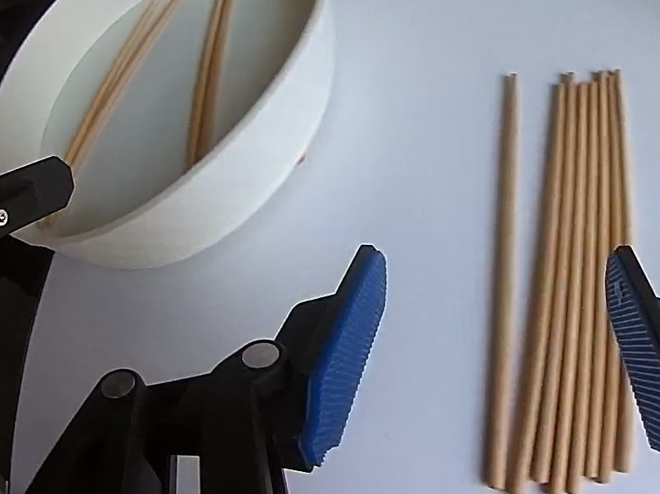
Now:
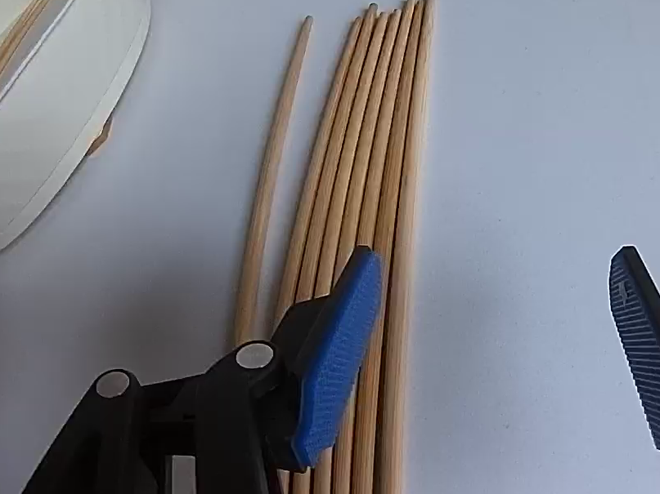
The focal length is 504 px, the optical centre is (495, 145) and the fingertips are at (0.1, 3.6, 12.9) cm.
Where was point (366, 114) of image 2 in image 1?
[588, 171]
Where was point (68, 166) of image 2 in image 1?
[272, 179]
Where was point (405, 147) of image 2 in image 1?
[622, 203]
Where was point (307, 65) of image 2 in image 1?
[522, 121]
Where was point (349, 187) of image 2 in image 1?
[585, 233]
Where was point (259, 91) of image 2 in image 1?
[474, 138]
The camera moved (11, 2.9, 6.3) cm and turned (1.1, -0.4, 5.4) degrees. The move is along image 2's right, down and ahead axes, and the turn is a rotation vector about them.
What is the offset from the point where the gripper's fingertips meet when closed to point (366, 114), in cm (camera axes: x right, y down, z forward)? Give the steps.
Same point in image 1: (588, 171)
Lens distortion: small
Corrected for the turn = (588, 171) rotated by (-1.1, 0.4, -5.4) degrees = (594, 172)
Parallax in x = 594 - 366 = 228 px
Pixels from centre = 594 - 495 = 99 px
Depth = (focal length * move right - pixels from centre * move ahead) / parallax = (504 * 11 - 99 * 6.3) / 228 = (5544 - 623.7) / 228 = 4920.3 / 228 = 21.6 cm
Right of the camera ~ -5.7 cm
Down from the camera ~ -1.3 cm
Offset = (right, down, depth) - fingertips = (-5.7, -1.3, 21.6) - (0.1, 3.6, 12.9) = (-5.8, -4.9, 8.7) cm
Is that point where the fingertips would close? no
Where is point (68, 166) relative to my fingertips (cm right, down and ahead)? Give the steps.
Same point in image 1: (272, 179)
Lens distortion: too large to triangulate
Depth by eye ~ 19.7 cm
Right of the camera ~ -22.9 cm
Down from the camera ~ 1.2 cm
Offset = (right, down, depth) - fingertips = (-22.9, 1.2, 19.7) - (0.1, 3.6, 12.9) = (-23.0, -2.4, 6.8) cm
Is that point where the fingertips would close? no
